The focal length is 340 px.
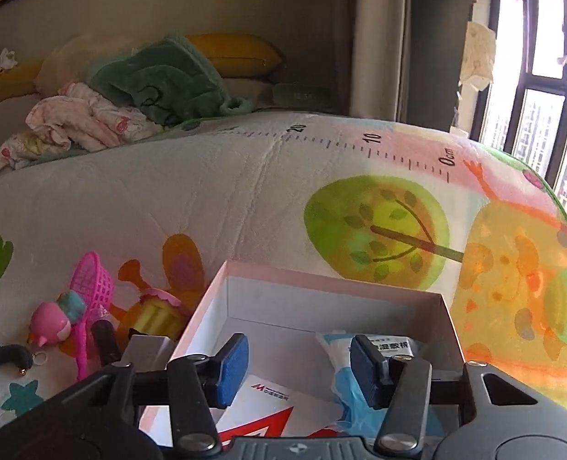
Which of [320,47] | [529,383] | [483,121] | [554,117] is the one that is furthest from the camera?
[483,121]

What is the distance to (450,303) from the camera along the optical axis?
0.333 metres

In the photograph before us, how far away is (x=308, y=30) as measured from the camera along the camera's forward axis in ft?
3.117

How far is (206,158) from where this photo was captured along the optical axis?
383 mm

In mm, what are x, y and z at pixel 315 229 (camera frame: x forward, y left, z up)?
(355, -33, 0)

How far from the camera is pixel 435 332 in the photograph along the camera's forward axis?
260 mm

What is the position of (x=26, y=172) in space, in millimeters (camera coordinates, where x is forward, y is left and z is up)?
(414, 397, 99)

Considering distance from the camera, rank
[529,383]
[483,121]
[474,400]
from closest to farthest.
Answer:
[474,400] → [529,383] → [483,121]

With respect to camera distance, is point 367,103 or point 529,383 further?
point 367,103

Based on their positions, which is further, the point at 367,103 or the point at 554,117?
the point at 554,117

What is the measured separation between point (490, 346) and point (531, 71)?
3.018 meters

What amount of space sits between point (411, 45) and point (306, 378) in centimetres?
79.6

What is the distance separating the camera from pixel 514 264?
0.341m

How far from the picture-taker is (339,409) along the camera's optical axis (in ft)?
0.755

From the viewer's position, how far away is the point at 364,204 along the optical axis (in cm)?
36.1

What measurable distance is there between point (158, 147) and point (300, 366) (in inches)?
12.36

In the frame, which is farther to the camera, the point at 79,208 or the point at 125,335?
the point at 79,208

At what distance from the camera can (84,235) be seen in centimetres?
35.4

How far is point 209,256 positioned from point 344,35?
23.78 inches

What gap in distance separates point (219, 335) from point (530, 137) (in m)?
2.943

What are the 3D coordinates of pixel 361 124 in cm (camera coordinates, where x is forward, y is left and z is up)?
(46.8, -11.0, 15.3)

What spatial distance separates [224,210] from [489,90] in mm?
3473

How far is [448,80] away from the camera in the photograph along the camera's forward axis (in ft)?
2.623
